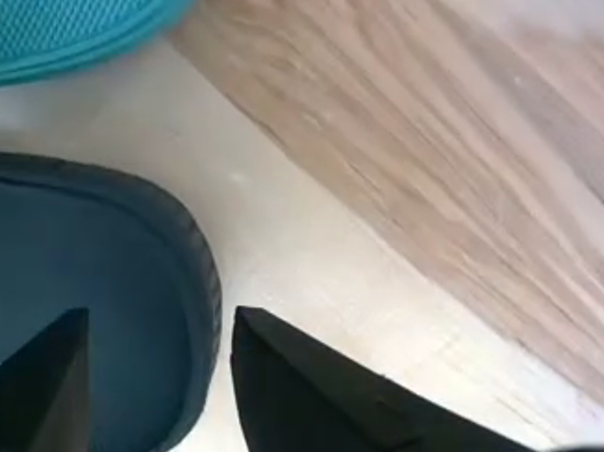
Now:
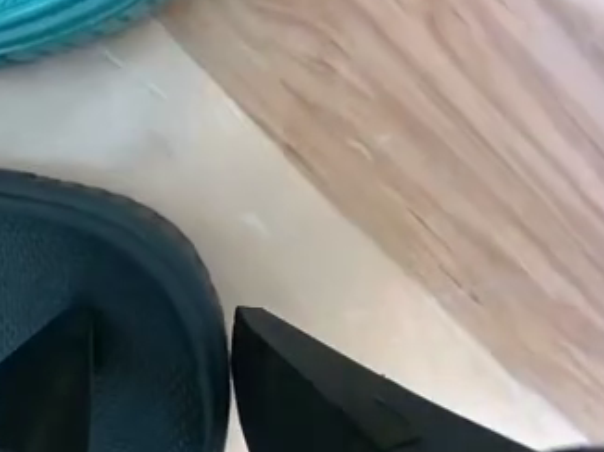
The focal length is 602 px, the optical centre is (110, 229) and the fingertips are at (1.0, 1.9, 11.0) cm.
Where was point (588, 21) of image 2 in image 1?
[471, 27]
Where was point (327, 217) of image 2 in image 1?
[292, 173]
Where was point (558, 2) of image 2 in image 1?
[450, 15]
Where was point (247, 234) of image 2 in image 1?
[234, 189]
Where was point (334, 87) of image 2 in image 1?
[293, 79]
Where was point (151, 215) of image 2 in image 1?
[152, 191]
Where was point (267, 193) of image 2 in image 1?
[248, 158]
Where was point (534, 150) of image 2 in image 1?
[435, 119]
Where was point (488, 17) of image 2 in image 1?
[401, 25]
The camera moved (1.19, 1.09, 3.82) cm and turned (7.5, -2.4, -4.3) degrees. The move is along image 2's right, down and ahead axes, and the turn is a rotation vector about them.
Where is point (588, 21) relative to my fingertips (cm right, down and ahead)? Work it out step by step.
Same point in image 1: (471, 27)
Lens distortion: small
Corrected for the turn = (471, 27) rotated by (-7.5, 2.4, 4.3) degrees = (505, 135)
Parallax in y = 135 - 21 = 114 px
Pixels from centre = 135 - 229 = -94 px
Depth = (focal length · move down - pixels from centre · move ahead) / parallax = (602 · 1.09 - (-94) · 3.82) / 114 = (656.18 - (-359.08)) / 114 = 1015.26 / 114 = 8.9 cm
Right of the camera = (x - centre x) · depth / focal length = (588 - 110) · 8.9 / 602 = 7.1 cm
Down from the camera = (y - centre y) · depth / focal length = (21 - 229) · 8.9 / 602 = -3.1 cm
From the fingertips = (right, down, depth) - fingertips = (7.1, -3.1, 8.9) - (1.0, 1.9, 11.0) = (6.1, -5.0, -2.1) cm
Between the fingers? no
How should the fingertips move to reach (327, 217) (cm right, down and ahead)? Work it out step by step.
Same point in image 1: (292, 173)
Lens distortion: small
Corrected for the turn = (292, 173) rotated by (-7.5, 2.4, 4.3) degrees = (320, 267)
Parallax in y = 267 - 217 = 50 px
Pixels from centre = 267 - 229 = 38 px
Depth = (focal length · move down - pixels from centre · move ahead) / parallax = (602 · 1.09 - 38 · 3.82) / 50 = (656.18 - 145.16) / 50 = 511.02 / 50 = 10.2 cm
Right of the camera = (x - centre x) · depth / focal length = (327 - 110) · 10.2 / 602 = 3.7 cm
Down from the camera = (y - centre y) · depth / focal length = (217 - 229) · 10.2 / 602 = -0.2 cm
From the fingertips = (right, down, depth) - fingertips = (3.7, -0.2, 10.2) - (1.0, 1.9, 11.0) = (2.7, -2.1, -0.8) cm
Between the fingers? no
